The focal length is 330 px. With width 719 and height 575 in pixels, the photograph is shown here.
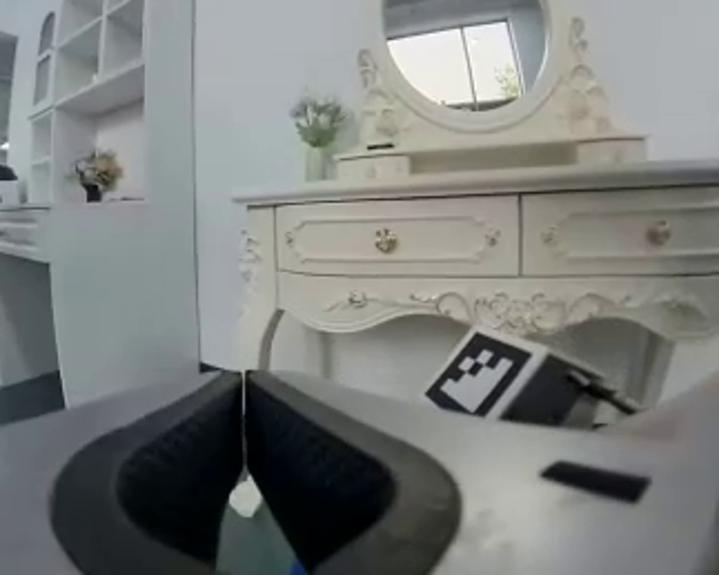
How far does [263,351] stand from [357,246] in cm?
28.7

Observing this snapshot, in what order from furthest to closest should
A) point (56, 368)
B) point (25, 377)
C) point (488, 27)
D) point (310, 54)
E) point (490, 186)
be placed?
point (56, 368) → point (25, 377) → point (310, 54) → point (488, 27) → point (490, 186)

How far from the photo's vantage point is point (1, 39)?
1221mm

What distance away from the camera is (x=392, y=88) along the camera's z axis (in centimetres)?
84.2

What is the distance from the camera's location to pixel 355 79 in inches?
34.33

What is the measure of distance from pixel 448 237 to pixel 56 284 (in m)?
0.902

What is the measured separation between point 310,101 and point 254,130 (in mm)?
282

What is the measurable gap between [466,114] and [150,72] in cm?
101.2

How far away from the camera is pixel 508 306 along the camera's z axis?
0.533 meters

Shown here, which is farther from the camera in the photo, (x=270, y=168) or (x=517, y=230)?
(x=270, y=168)

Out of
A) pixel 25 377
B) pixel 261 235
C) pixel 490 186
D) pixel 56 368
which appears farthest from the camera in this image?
pixel 56 368

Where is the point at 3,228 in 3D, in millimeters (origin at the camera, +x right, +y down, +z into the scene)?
(-1088, -121, 651)

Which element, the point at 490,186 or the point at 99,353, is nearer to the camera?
the point at 490,186

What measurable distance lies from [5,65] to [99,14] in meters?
2.330

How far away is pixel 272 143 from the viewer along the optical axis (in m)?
0.989

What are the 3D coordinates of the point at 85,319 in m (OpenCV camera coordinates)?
(-0.738, 0.133, 0.742)

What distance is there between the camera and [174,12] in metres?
0.853

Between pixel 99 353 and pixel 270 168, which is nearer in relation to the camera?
pixel 99 353

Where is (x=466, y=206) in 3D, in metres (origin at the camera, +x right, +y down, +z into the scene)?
(0.164, -0.116, 0.516)

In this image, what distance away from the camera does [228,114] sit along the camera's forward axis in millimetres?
1009

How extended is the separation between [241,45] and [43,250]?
3.159 ft

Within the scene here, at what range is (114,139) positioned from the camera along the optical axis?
1186 millimetres

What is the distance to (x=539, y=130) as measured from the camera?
79.5 cm
